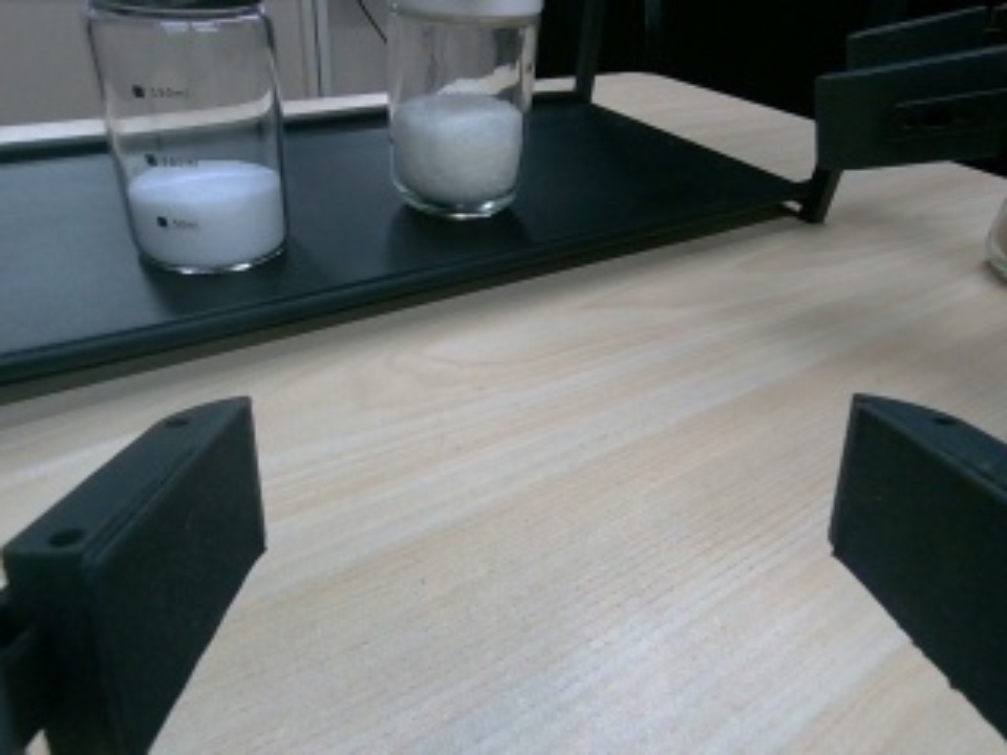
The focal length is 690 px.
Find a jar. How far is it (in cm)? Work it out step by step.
Location: (184, 55)
Endpoints: (112, 142), (280, 119)
Span in the image = √((280 - 112)² + (142 - 119)²) = 170 px
Actual span ≈ 5.4 cm
Distance from the camera = focal length × actual span / span in the image = 690 × 5.4 / 170 = 21.9 cm
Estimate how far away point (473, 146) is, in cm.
27.2
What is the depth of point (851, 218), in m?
0.36
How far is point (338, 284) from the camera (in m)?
0.25
